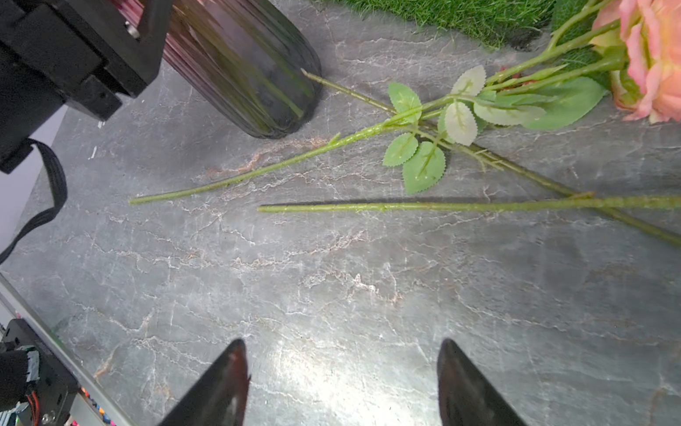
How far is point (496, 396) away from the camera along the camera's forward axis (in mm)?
74

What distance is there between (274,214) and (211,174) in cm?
10.5

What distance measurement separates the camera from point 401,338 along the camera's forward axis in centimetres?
21.6

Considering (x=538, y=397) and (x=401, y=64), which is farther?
(x=401, y=64)

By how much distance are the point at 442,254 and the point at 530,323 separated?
62mm

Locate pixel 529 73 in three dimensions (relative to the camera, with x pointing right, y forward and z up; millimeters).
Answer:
(130, 200, 90)

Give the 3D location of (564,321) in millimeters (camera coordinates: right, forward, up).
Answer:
(132, 180, -59)

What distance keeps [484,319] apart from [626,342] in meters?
0.069

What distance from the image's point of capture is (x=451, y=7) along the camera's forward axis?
0.239 metres

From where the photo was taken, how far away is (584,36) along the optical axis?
167 millimetres

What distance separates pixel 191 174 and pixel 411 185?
10.28 inches

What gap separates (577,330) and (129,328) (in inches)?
16.29

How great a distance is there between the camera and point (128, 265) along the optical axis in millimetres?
365

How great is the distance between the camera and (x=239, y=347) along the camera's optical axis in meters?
0.092

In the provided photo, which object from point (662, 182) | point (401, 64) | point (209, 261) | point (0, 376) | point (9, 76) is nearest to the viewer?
point (9, 76)

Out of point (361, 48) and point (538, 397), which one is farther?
point (361, 48)

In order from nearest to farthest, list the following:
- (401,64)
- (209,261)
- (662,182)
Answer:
(662,182) → (401,64) → (209,261)

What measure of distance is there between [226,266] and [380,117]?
7.91 inches

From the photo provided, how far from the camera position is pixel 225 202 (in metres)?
0.315

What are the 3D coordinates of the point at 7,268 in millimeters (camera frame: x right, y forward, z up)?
(-565, 499, -86)

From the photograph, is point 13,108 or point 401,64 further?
point 401,64

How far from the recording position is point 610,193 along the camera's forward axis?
0.181 metres

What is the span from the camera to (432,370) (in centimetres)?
20.5
